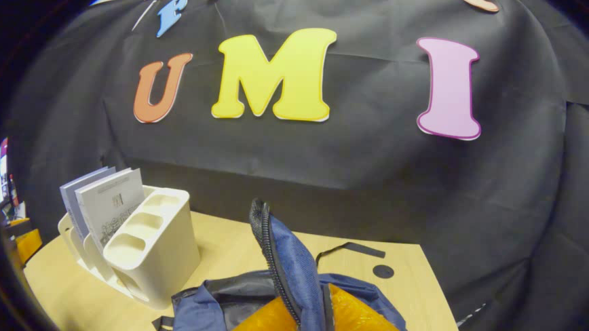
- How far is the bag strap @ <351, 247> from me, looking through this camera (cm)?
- 54.6 centimeters
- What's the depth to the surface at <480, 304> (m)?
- 0.402 meters
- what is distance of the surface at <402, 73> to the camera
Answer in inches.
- 17.5 inches
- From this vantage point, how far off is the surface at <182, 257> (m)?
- 0.368 meters
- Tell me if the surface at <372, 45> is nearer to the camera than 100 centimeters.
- Yes
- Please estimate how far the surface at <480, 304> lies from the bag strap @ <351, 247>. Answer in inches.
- 22.0 inches
